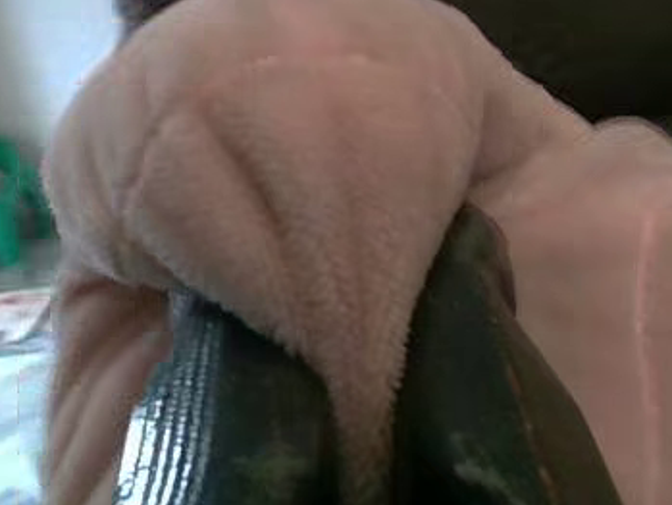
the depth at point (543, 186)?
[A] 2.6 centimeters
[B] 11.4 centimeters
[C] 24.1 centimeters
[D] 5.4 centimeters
B
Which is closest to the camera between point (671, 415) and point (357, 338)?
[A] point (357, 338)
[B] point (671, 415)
A
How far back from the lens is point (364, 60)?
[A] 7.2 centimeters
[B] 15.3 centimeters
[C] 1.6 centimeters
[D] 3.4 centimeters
A
